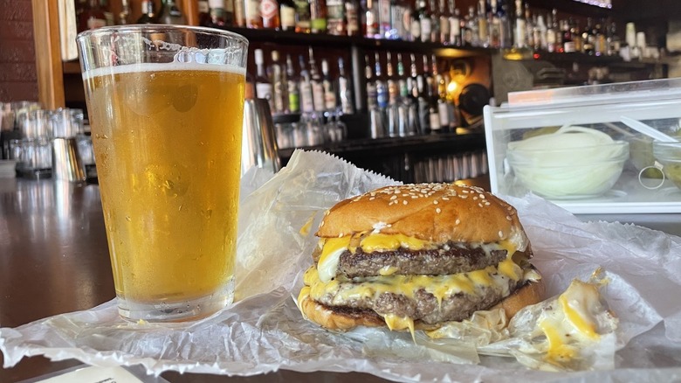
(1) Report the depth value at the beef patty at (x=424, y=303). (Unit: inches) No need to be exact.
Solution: 18in
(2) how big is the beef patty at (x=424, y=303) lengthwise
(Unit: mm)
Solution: 96mm
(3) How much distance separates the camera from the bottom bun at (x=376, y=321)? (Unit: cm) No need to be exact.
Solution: 44cm
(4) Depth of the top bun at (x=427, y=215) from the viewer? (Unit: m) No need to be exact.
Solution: 0.46m
